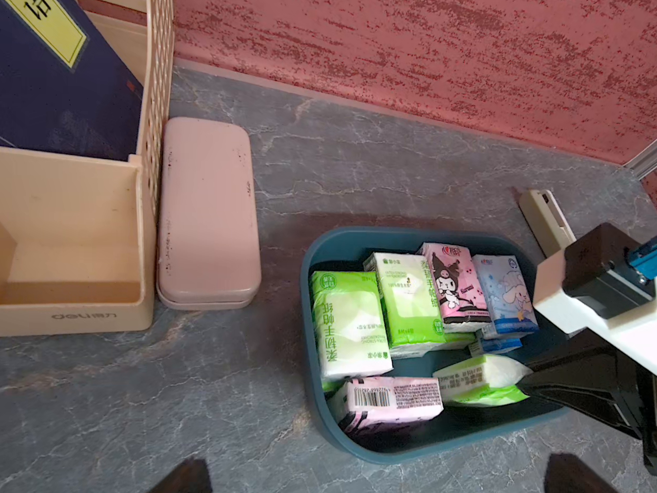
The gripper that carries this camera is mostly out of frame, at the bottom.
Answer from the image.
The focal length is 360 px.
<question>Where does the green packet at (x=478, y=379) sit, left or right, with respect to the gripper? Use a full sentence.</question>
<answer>Relative to the gripper, the green packet at (x=478, y=379) is on the right.</answer>
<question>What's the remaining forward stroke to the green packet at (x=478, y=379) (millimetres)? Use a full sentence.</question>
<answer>Depth-wise, along the approach, the green packet at (x=478, y=379) lies in front of the fingers by 137mm.</answer>
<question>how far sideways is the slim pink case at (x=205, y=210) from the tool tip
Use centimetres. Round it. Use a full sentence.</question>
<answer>With respect to the gripper tips, the lateral displacement of the slim pink case at (x=205, y=210) is 14cm to the left.</answer>
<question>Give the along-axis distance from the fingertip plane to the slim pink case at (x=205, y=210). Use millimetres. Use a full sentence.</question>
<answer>The along-axis distance from the fingertips to the slim pink case at (x=205, y=210) works out to 208mm.</answer>
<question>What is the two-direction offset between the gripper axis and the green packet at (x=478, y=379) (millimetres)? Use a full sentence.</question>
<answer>To line the gripper up with the green packet at (x=478, y=379) in its own frame, it should move 73mm to the right and 94mm down.</answer>
